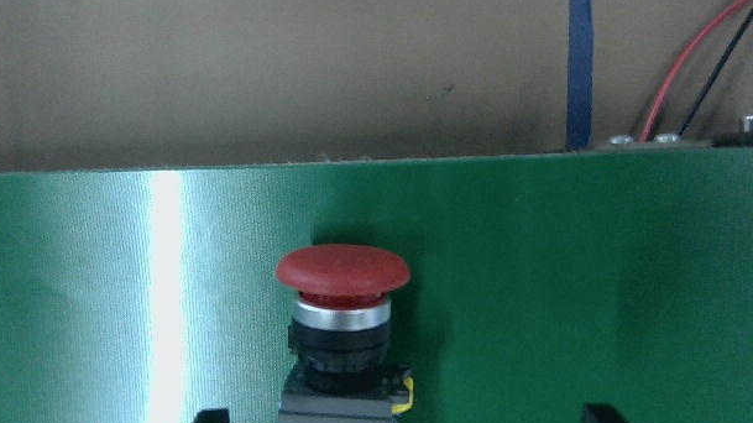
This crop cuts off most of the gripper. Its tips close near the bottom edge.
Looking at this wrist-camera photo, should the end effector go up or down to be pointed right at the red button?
up
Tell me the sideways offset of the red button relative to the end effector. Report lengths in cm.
left 1.8
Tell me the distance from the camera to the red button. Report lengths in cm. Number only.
17.0
